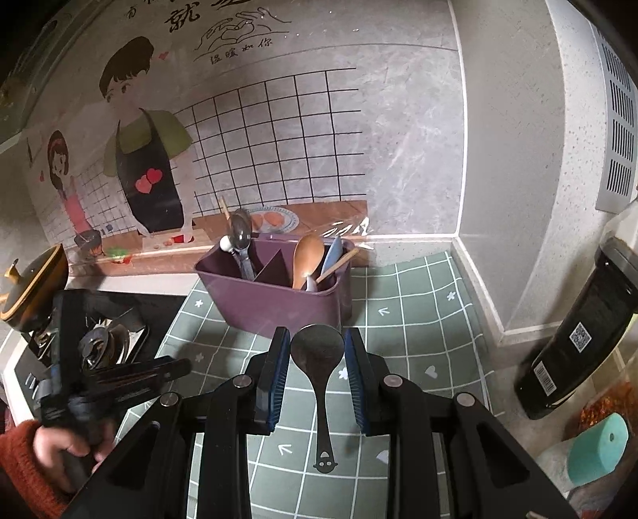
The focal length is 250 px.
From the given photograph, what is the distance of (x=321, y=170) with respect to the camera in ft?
1.068

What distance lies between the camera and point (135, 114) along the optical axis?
0.905 feet

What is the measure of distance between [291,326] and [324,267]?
0.081 m

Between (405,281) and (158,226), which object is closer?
(405,281)

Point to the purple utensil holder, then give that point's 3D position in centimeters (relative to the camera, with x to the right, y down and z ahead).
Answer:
(275, 308), at (-4.6, 4.0, 26.2)

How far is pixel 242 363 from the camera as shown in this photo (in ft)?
0.942

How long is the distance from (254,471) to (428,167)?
42.4cm

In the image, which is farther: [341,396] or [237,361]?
[237,361]

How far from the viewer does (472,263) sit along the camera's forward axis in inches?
11.47

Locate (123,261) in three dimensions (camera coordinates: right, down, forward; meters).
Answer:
(-0.505, -0.025, 0.493)

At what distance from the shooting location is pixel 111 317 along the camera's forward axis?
380 millimetres

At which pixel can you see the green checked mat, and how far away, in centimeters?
(415, 331), 28.8 centimeters

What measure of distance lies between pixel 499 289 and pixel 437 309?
95 millimetres

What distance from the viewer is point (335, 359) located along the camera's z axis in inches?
4.54

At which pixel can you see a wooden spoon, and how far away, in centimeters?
(306,255), 26.1 centimeters

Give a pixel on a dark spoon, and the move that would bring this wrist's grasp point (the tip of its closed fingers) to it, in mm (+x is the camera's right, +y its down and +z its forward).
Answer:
(317, 351), offset (-1, 3, -12)

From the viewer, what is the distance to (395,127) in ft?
0.887

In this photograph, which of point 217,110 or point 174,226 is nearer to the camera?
point 217,110

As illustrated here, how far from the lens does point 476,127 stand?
0.220 metres

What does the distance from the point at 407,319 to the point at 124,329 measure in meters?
0.484

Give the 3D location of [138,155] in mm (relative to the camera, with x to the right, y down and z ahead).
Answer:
(-333, -215, 328)
